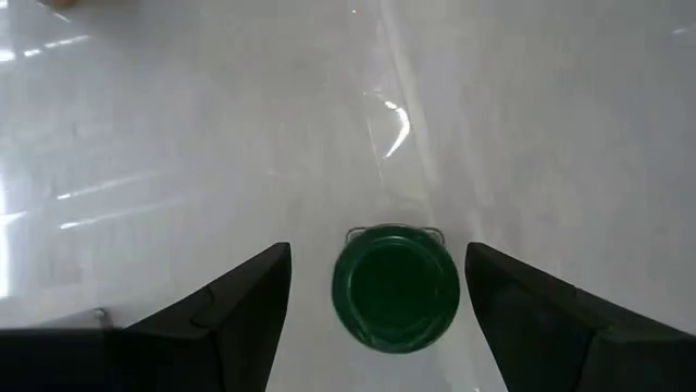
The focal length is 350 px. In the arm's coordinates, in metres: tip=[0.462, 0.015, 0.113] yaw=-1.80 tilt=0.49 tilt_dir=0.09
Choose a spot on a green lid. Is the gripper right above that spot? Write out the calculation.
Green lid: at (395, 289)
Going straight down, the gripper lands at: (384, 259)
Offset right in the image ≈ 0.003 m
Offset up in the image ≈ -0.010 m
Image right, in the arm's axes = (cos(yaw), sin(yaw)) = (cos(-1.80), sin(-1.80)) = (-0.227, -0.974)
Image up, in the arm's axes = (-sin(yaw), cos(yaw)) = (0.974, -0.227)
Move = offset right · image right + offset up · image up = 0.003 · (-0.227, -0.974) + (-0.010) · (0.974, -0.227) = (-0.010, -0.001) m
New position = tip + move = (0.462, 0.015) + (-0.010, -0.001) = (0.452, 0.014) m
Distance to move = √((-0.010)² + (-0.001)²) = 0.010 m
Lined up (within 0.02 m)? 0.010 < 0.02, so yes
